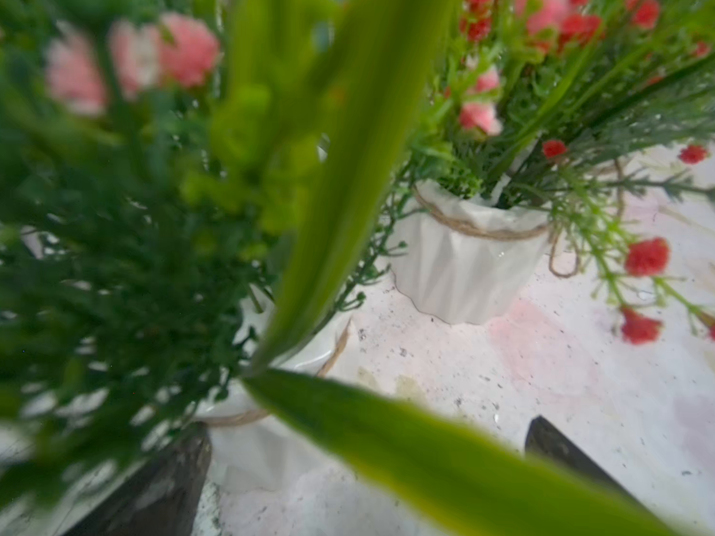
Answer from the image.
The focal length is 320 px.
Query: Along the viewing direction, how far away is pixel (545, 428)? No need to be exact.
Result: Approximately 0.09 meters
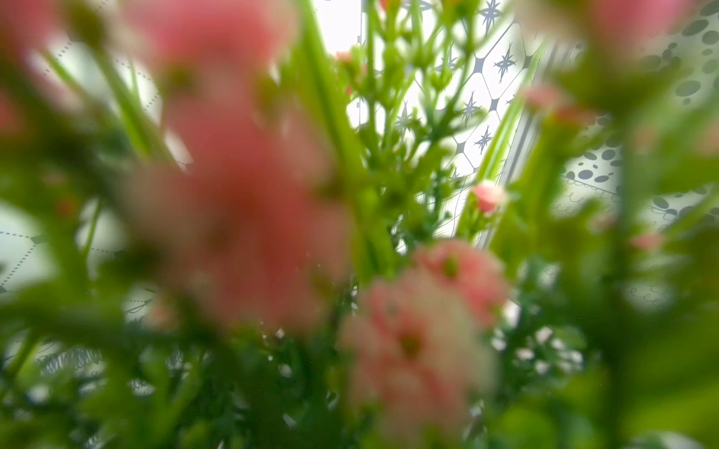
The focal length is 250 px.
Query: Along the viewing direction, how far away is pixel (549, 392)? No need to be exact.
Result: Approximately 0.07 meters
